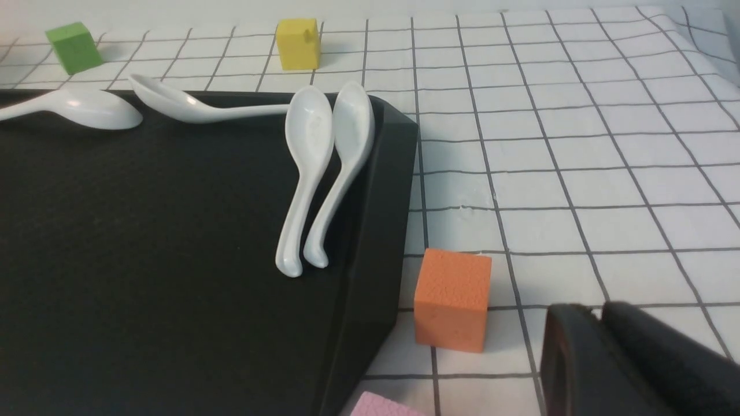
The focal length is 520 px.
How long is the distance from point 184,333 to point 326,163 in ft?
0.512

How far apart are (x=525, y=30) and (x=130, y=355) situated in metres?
0.473

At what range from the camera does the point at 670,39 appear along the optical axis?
51.3cm

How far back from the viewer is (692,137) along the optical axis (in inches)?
15.46

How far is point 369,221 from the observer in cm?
30.2

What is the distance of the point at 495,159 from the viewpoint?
386 millimetres

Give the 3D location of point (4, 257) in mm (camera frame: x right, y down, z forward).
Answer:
(-239, 25, 333)

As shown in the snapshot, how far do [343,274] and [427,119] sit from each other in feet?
0.588

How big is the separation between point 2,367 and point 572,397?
0.301 m

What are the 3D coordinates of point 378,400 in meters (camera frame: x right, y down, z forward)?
(-0.001, 0.074, 0.212)

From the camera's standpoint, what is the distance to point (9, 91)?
18.46 inches

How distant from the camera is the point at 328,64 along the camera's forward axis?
516 millimetres

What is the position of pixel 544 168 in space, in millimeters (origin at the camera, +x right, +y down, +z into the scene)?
(117, -35, 376)

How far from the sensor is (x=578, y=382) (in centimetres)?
8.6

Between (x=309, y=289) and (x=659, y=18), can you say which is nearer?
(x=309, y=289)

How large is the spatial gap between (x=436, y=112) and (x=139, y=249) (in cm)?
25.1

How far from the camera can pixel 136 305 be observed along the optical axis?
11.78 inches

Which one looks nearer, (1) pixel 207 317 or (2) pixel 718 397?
(2) pixel 718 397

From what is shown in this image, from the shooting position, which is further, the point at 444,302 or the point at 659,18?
the point at 659,18

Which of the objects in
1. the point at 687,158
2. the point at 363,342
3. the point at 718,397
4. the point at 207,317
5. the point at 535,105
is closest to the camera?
the point at 718,397

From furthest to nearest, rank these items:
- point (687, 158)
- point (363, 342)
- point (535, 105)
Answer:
point (535, 105), point (687, 158), point (363, 342)

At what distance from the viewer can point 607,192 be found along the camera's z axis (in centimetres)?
35.4

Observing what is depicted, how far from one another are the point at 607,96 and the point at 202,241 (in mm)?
344
